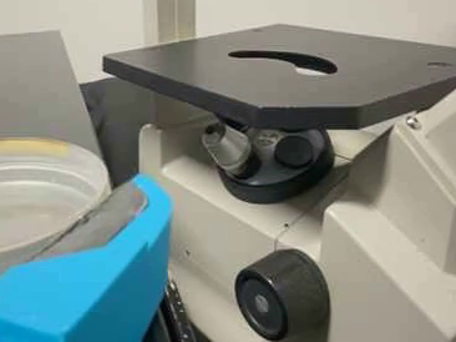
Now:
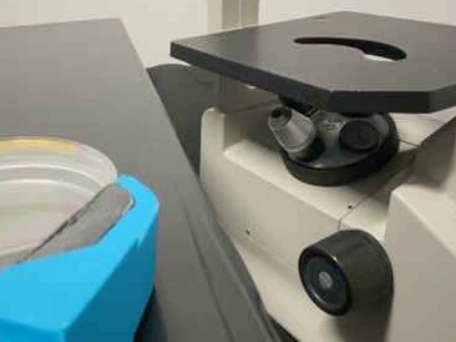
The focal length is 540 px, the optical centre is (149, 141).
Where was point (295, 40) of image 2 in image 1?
[230, 54]
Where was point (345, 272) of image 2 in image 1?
[281, 296]
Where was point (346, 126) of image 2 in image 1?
[282, 141]
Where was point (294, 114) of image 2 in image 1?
[228, 130]
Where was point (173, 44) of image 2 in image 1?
[106, 58]
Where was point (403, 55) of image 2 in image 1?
[334, 69]
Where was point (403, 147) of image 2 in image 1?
[338, 162]
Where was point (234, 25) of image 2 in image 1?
[171, 38]
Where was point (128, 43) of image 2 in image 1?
[64, 56]
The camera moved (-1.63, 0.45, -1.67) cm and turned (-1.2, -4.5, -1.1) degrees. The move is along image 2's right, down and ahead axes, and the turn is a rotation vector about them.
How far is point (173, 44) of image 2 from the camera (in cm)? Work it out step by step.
In image 1: (106, 58)
Lens distortion: small
Without the rotation = (106, 58) rotated by (1.2, 4.5, 1.1) degrees = (150, 46)
Shift in x = 150 - 173 = -23 px
Pixels from centre = 150 - 149 = 1 px
Depth = (focal length · move right - pixels from centre · move ahead) / shift = (540 · (-1.63) - 1 · (-1.67)) / (-23) = (-880.2 - (-1.67)) / (-23) = -878.53 / (-23) = 38.2 cm
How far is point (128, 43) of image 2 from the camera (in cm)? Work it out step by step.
In image 1: (64, 56)
Lens distortion: small
Without the rotation = (64, 56) rotated by (1.2, 4.5, 1.1) degrees = (109, 44)
Shift in x = 109 - 128 = -19 px
Pixels from centre = 109 - 149 = -40 px
Depth = (focal length · move right - pixels from centre · move ahead) / shift = (540 · (-1.63) - (-40) · (-1.67)) / (-19) = (-880.2 - 66.8) / (-19) = -947 / (-19) = 49.8 cm
